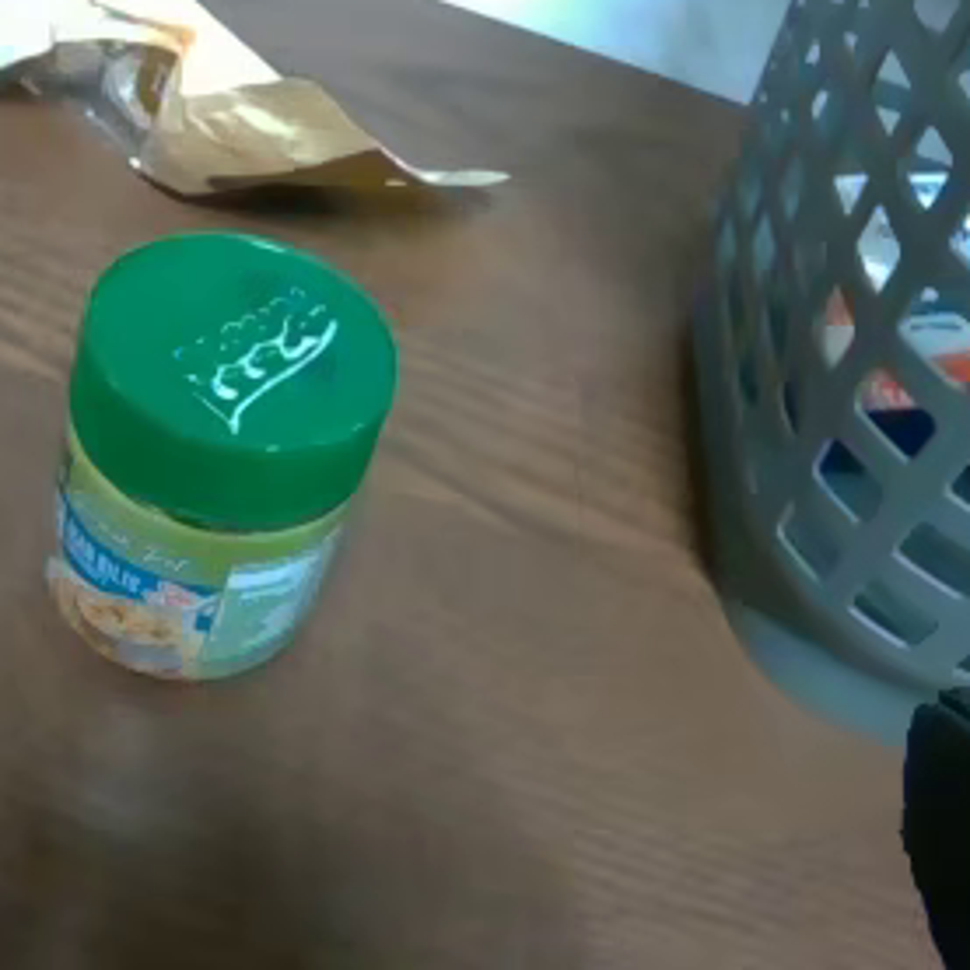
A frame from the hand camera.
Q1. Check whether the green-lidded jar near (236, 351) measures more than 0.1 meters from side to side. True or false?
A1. False.

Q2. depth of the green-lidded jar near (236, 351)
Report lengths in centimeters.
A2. 22.8

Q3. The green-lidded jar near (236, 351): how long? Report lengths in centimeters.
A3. 10.1

